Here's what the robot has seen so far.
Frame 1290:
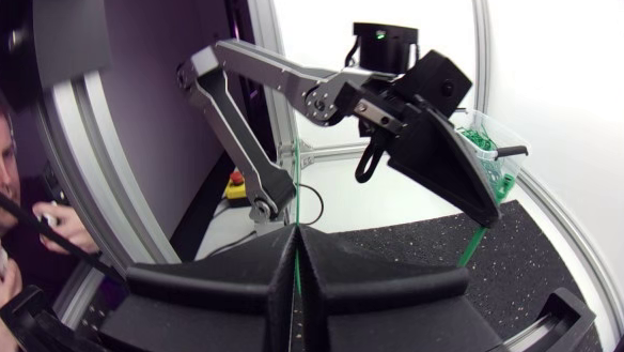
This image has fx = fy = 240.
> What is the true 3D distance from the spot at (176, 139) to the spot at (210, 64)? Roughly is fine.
1.6 metres
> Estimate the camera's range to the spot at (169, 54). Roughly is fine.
1.5 metres
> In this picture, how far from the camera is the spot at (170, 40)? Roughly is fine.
1.5 metres
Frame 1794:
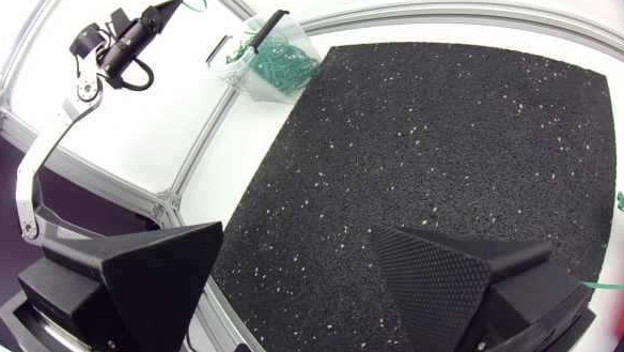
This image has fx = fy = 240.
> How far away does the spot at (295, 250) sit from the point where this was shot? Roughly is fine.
0.4 metres
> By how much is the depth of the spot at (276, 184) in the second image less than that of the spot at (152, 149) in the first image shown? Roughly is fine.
0.9 metres
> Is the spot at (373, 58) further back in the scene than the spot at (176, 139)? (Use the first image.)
No
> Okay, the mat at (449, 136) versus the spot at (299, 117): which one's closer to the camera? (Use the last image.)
The mat at (449, 136)
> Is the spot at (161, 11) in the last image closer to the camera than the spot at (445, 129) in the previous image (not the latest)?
No
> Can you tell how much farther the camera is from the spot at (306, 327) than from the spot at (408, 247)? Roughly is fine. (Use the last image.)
0.2 metres
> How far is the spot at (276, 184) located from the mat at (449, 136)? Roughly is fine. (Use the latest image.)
0.3 metres
